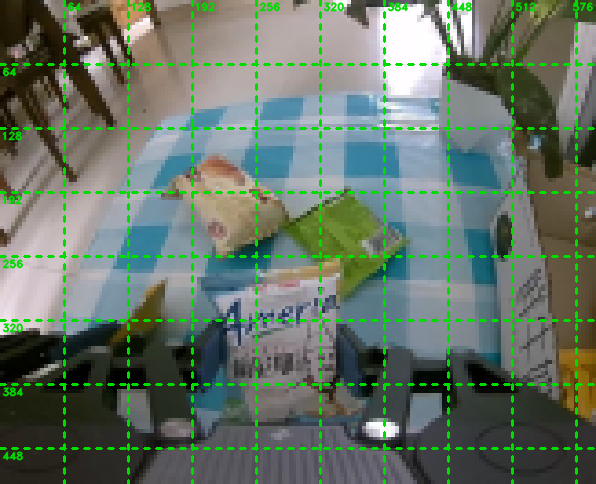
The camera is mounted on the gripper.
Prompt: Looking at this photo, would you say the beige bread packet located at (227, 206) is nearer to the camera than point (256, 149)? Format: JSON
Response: {"value": true}

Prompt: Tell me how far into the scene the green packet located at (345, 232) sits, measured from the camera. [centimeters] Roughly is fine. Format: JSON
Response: {"value_cm": 26}

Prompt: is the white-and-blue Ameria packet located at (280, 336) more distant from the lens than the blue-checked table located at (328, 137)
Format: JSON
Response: {"value": false}

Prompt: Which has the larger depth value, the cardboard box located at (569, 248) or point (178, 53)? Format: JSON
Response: {"value": "point (178, 53)"}

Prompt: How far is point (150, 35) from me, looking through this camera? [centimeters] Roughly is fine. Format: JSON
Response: {"value_cm": 205}

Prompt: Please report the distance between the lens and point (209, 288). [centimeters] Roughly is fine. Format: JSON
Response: {"value_cm": 14}

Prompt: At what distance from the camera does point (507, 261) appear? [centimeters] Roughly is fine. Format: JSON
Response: {"value_cm": 22}

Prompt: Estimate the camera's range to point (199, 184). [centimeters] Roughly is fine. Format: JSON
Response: {"value_cm": 28}

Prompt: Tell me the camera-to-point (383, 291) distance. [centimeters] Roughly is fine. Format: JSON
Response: {"value_cm": 25}

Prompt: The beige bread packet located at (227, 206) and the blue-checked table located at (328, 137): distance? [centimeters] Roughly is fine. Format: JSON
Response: {"value_cm": 16}

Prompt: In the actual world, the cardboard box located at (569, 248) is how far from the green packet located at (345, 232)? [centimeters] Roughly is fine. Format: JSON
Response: {"value_cm": 22}

